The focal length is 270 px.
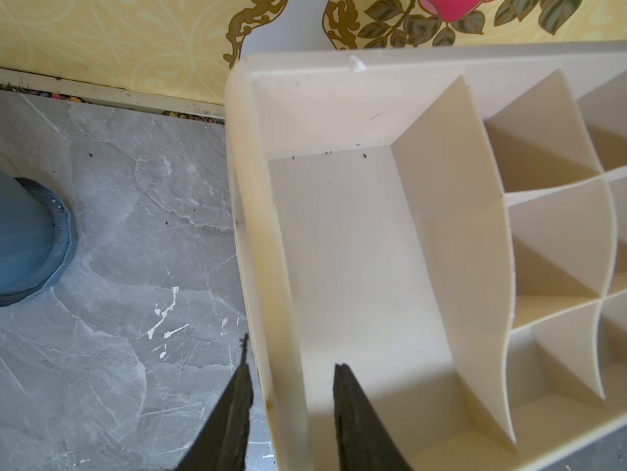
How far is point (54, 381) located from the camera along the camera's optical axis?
0.267m

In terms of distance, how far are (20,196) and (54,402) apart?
20.2cm

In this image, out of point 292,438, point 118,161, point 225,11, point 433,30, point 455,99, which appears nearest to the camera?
point 292,438

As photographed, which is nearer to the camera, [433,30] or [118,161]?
[433,30]

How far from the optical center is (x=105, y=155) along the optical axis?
31.6 centimetres

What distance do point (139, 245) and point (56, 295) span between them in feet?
0.317

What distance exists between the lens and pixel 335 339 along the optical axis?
0.158m

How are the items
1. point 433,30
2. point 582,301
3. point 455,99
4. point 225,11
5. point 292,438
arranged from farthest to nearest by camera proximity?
point 433,30
point 225,11
point 582,301
point 455,99
point 292,438

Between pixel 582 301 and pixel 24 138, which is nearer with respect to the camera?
pixel 582 301

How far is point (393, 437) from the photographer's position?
0.160 m

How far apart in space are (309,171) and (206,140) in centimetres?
25.7

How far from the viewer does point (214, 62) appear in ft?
1.038

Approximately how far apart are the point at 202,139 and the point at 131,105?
0.106m

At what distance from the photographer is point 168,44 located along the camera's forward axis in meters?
0.289

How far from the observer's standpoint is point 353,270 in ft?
0.545

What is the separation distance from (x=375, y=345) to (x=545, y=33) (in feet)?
1.168

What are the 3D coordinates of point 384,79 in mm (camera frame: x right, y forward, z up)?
(29, 112, 60)

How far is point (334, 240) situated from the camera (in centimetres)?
16.4

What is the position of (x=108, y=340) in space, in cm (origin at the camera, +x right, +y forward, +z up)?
(-23.2, 28.8, -11.0)

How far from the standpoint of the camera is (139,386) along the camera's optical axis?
290mm

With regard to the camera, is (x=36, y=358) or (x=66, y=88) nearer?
(x=36, y=358)

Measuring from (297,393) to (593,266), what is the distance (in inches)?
6.28

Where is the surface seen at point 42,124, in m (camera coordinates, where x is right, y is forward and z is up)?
(-0.338, 0.301, 0.129)
